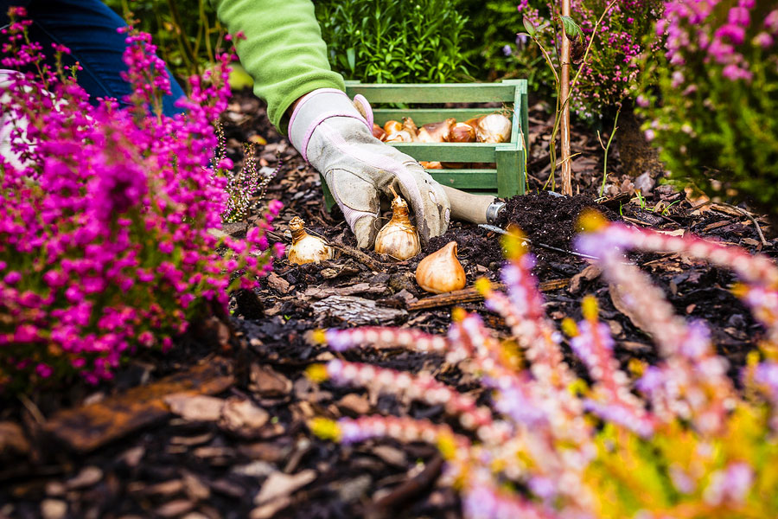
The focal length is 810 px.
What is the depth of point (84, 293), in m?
0.630
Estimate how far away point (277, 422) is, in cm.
67.8
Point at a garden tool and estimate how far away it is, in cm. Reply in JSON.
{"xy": [473, 206], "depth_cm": 103.2}
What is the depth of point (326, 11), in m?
1.391
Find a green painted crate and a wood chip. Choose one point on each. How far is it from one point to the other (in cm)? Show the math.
Green painted crate: at (456, 150), depth ≈ 109.3 cm
Wood chip: at (135, 407), depth ≈ 65.8 cm
Difference in the image plane ≈ 39.7 cm
Depth difference = 109.3 - 65.8 = 43.5 cm
Straight-line distance = √(difference in the image plane² + depth difference²) = √(39.7² + 43.5²) = 58.9 cm
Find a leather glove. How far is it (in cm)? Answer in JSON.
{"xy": [363, 164], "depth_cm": 100.9}
